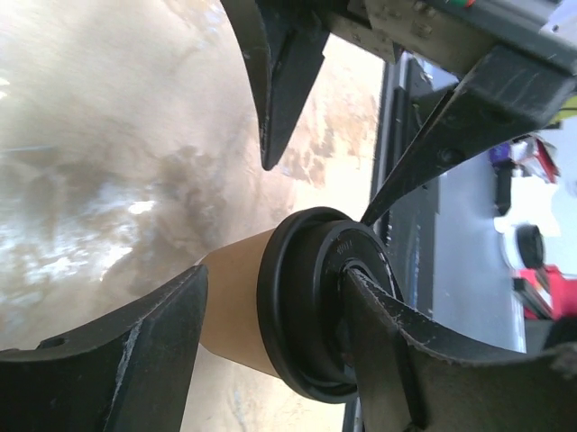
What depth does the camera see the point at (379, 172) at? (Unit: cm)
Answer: The depth is 41.3 cm.
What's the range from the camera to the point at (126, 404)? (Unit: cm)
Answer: It's roughly 7.6 cm from the lens.
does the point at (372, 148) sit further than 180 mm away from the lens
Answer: yes
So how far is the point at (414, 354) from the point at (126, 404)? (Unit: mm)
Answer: Looks like 62 mm.
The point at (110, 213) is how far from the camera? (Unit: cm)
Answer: The point at (110, 213) sits about 18.5 cm away.
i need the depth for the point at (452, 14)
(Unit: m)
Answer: About 0.084 m.
